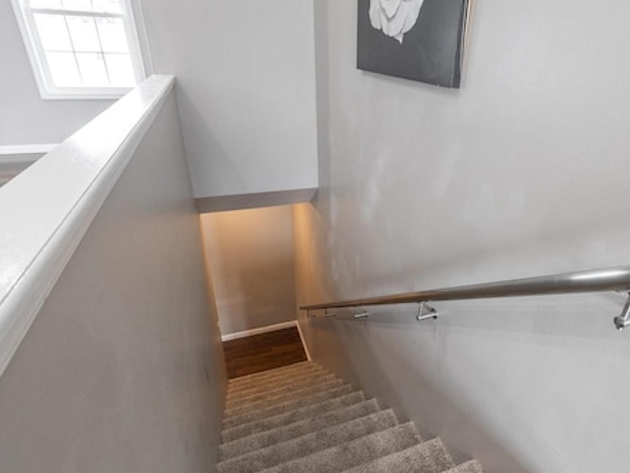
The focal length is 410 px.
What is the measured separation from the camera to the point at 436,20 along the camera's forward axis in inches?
47.7

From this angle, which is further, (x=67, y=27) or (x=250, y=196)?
(x=67, y=27)

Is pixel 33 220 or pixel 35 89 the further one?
pixel 35 89

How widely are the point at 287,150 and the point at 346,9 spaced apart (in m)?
1.39

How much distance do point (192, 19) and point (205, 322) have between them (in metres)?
2.02

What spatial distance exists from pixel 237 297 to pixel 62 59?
133 inches

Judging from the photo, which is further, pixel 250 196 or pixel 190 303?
pixel 250 196

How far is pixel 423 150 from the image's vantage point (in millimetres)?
1499

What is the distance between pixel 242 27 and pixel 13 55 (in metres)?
2.86

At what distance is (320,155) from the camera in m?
3.39

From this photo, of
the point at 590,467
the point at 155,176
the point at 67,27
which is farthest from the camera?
the point at 67,27

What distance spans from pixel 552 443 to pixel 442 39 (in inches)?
46.4

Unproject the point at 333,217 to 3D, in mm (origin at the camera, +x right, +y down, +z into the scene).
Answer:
(167, -149, 3257)

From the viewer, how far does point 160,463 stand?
1.14m

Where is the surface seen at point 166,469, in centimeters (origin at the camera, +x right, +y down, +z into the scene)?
(-40, 64, 117)

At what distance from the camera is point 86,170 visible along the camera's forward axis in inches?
36.2

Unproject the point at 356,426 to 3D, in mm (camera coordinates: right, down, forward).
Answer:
(225, 984, 2080)

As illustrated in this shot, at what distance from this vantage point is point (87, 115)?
477 cm

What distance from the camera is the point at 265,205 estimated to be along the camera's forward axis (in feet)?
12.6

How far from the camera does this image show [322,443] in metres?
1.96

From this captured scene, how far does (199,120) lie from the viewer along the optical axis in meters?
3.12

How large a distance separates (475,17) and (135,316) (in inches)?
47.3

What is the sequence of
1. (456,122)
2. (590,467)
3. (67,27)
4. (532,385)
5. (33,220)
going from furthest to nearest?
(67,27) → (456,122) → (532,385) → (590,467) → (33,220)
